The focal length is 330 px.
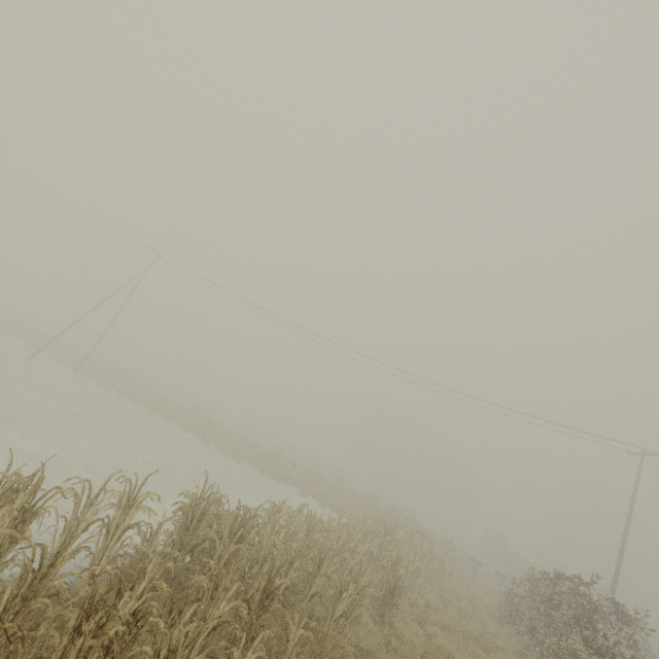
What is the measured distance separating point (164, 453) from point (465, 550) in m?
33.5

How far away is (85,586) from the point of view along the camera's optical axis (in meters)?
5.77

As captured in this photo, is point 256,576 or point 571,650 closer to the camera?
point 256,576

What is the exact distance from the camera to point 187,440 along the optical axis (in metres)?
26.1

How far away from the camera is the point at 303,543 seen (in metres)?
9.82

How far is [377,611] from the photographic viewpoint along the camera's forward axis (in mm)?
9602

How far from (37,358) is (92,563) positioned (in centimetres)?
2991

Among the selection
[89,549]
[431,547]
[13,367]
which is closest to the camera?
[89,549]

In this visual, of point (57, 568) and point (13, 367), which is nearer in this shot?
point (57, 568)

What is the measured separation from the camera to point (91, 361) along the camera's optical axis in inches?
1176

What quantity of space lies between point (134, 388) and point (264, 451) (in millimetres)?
13369

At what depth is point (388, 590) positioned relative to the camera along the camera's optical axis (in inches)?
384

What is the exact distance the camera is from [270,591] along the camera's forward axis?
577cm

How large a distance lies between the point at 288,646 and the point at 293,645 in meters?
0.16

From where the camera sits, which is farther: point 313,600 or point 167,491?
point 167,491

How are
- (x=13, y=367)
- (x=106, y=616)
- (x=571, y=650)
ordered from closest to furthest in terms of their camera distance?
(x=106, y=616) < (x=571, y=650) < (x=13, y=367)
